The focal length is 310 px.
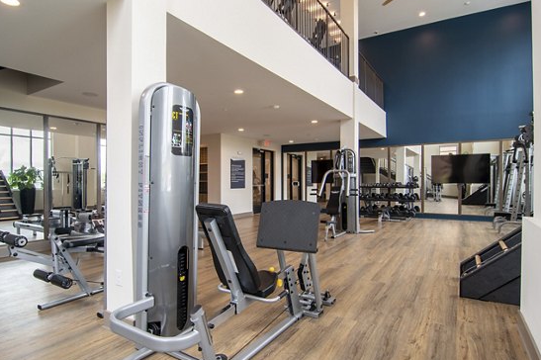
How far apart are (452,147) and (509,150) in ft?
4.80

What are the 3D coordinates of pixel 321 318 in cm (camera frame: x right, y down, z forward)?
(42, 114, 256)

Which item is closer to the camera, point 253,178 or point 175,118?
point 175,118

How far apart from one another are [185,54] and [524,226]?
3461mm

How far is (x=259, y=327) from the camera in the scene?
7.89 feet

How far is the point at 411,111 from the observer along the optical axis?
32.2 ft

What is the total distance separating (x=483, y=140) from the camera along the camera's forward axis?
29.4 ft

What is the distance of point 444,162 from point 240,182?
6212 millimetres

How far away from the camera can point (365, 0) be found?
28.3ft

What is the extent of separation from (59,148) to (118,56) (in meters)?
4.14

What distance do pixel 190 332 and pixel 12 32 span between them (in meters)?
3.17

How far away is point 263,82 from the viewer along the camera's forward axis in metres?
4.33

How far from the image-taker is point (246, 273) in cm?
203

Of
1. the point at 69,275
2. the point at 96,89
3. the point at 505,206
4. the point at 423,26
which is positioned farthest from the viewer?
the point at 423,26

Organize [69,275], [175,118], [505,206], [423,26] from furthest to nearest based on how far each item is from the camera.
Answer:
1. [423,26]
2. [505,206]
3. [69,275]
4. [175,118]

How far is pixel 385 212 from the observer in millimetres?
9079

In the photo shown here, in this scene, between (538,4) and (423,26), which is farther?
(423,26)

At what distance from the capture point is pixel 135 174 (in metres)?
2.15

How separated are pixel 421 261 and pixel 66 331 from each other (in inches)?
167

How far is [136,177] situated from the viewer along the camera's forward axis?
214 centimetres

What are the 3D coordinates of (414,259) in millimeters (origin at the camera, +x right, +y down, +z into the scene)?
(2077, 1148, 4537)

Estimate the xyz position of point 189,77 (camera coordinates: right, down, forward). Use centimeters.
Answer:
(-110, -138, 416)
